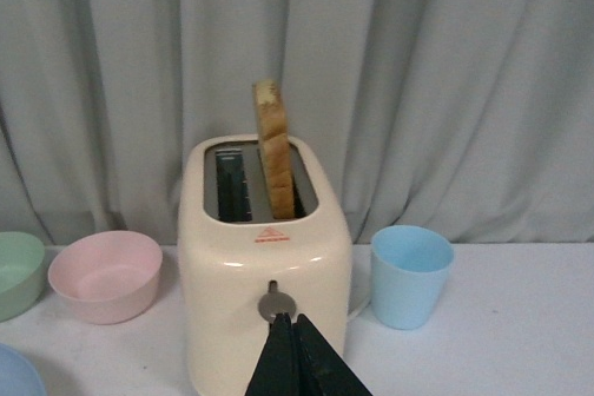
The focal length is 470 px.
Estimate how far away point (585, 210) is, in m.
0.535
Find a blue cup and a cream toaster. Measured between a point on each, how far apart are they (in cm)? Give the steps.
Blue cup: at (413, 258), depth ≈ 47.6 cm
Cream toaster: at (242, 256), depth ≈ 31.3 cm
Offset in the image plane ≈ 17.7 cm
Depth offset = 47.6 - 31.3 = 16.3 cm
Total distance = √(offset in the image plane² + depth offset²) = √(17.7² + 16.3²) = 24.1 cm
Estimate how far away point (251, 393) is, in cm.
7.5
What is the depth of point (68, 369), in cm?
43.3
